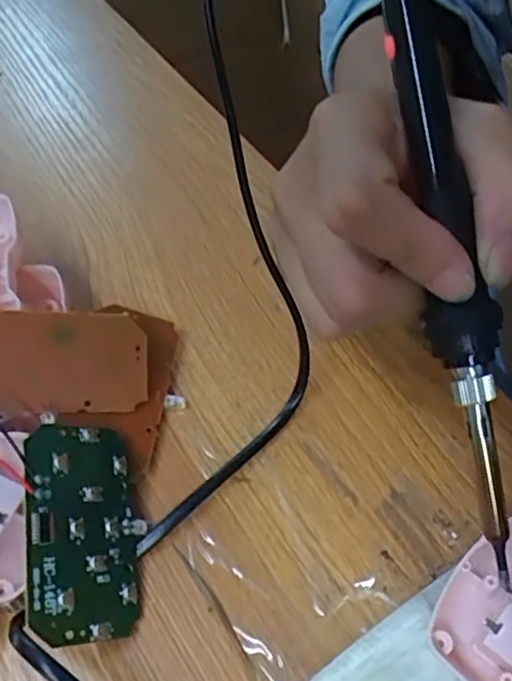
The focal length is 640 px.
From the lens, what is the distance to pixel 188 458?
0.26m

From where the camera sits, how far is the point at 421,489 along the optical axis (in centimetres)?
23.7

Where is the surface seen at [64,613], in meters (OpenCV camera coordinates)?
(-0.062, 0.089, 0.206)

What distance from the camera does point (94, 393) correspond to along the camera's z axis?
255 mm

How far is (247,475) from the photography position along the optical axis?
24.9cm

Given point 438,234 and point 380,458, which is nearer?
point 438,234

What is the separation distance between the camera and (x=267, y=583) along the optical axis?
222 millimetres

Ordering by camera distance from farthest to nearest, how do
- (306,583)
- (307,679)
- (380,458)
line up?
(380,458), (306,583), (307,679)

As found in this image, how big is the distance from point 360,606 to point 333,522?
1.26 inches

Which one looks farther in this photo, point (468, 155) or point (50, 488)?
point (50, 488)

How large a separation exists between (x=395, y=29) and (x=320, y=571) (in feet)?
0.58

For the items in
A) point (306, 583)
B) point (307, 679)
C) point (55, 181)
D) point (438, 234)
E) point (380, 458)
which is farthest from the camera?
point (55, 181)

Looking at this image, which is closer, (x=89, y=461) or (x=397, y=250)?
(x=397, y=250)

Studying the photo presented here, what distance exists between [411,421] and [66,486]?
0.13 m

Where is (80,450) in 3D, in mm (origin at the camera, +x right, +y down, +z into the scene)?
(-63, 40, 235)

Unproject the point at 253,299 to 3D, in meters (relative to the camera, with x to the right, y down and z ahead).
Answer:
(-0.001, -0.018, 0.301)

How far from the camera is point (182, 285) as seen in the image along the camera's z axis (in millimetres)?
309

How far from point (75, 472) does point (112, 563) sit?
0.03 meters

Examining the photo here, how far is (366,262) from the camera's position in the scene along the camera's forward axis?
7.29 inches

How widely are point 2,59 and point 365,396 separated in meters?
0.33

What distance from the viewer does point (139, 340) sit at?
263 millimetres

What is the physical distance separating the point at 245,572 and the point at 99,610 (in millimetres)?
51

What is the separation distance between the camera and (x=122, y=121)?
387mm
